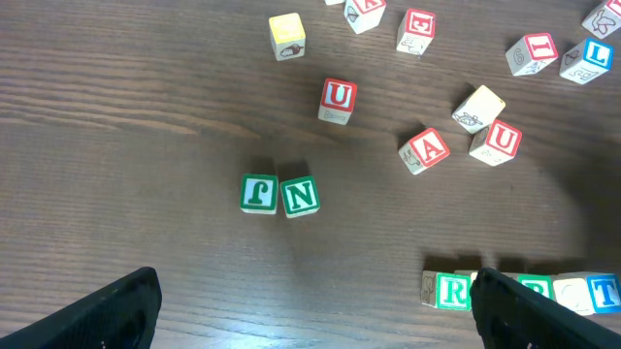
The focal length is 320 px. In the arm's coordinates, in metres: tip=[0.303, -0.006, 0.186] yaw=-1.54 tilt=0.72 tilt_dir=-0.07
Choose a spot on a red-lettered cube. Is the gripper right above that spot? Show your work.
Red-lettered cube: at (423, 151)
Going straight down, the gripper lands at: (291, 268)
Offset right in the image: about 0.115 m
Offset up in the image: about 0.104 m
Image right, in the arm's axes = (cos(yaw), sin(yaw)) = (cos(-1.54), sin(-1.54)) = (0.031, -1.000)
Image up, in the arm's axes = (-sin(yaw), cos(yaw)) = (1.000, 0.031)
Move = offset right * image right + offset up * image up = 0.115 * (0.031, -1.000) + 0.104 * (1.000, 0.031) = (0.108, -0.112) m
Goal = tip + move = (0.303, -0.006) + (0.108, -0.112) = (0.411, -0.118) m
Distance to move = sqrt(0.108^2 + (-0.112)^2) = 0.156 m
Lined up (within 0.02 m)? 0.156 >= 0.02, so no
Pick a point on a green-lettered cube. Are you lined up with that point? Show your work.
Green-lettered cube: at (259, 184)
Going straight down, the gripper lands at: (291, 268)
Offset right in the image: about -0.030 m
Offset up in the image: about 0.070 m
Image right, in the arm's axes = (cos(yaw), sin(yaw)) = (cos(-1.54), sin(-1.54)) = (0.031, -1.000)
Image up, in the arm's axes = (-sin(yaw), cos(yaw)) = (1.000, 0.031)
Move = offset right * image right + offset up * image up = -0.030 * (0.031, -1.000) + 0.070 * (1.000, 0.031) = (0.069, 0.032) m
Goal = tip + move = (0.303, -0.006) + (0.069, 0.032) = (0.372, 0.026) m
Distance to move = sqrt(0.069^2 + 0.032^2) = 0.076 m
Lined up (within 0.02 m)? 0.076 >= 0.02, so no
